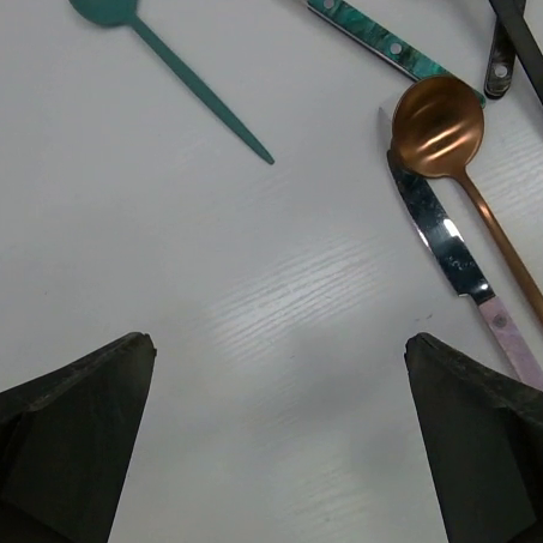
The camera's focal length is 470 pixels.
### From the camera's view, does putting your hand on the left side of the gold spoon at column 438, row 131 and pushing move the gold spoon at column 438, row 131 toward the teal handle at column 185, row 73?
no

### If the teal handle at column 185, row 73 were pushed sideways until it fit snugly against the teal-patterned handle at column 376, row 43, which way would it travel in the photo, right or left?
right

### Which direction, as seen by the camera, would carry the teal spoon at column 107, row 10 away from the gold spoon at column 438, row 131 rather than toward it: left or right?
left

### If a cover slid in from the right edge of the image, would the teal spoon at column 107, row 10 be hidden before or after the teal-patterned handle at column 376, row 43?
after

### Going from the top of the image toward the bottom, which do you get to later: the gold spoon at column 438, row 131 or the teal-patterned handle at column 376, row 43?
the gold spoon

